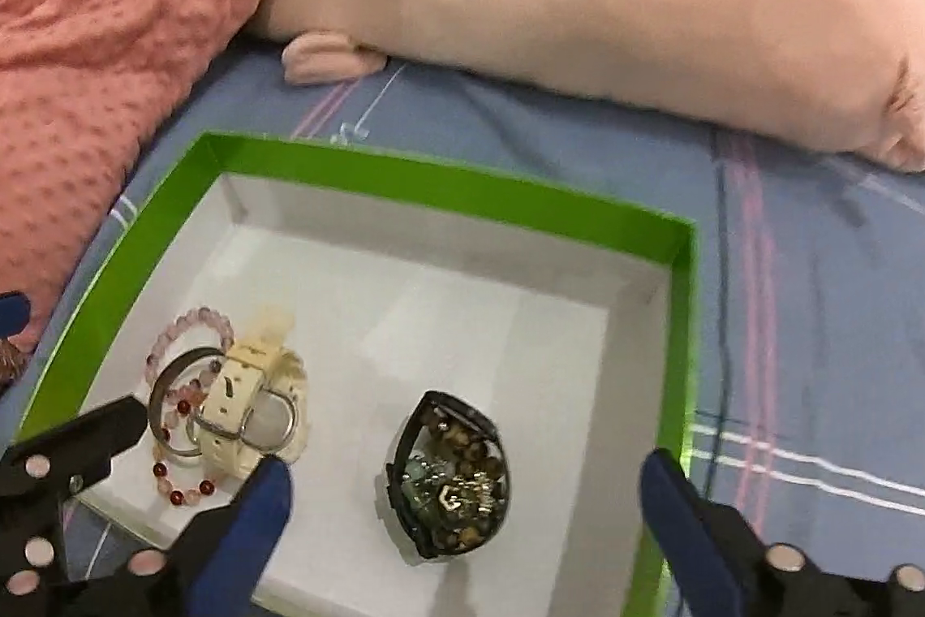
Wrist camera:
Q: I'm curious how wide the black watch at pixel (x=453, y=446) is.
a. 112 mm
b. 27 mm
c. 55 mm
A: c
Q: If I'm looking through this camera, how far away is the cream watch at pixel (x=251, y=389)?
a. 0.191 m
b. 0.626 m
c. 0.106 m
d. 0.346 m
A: a
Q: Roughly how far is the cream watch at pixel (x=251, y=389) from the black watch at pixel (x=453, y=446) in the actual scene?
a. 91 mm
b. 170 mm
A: a
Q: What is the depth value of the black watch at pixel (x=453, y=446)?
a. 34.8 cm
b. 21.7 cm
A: b
